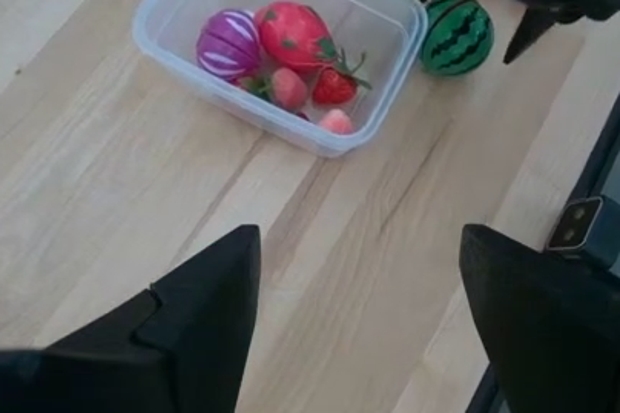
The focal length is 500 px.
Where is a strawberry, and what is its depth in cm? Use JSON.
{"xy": [290, 91], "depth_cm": 37.2}
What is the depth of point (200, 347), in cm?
6.8
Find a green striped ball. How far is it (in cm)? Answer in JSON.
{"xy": [458, 45], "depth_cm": 36.2}
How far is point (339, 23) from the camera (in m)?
0.383
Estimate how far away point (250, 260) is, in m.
0.094
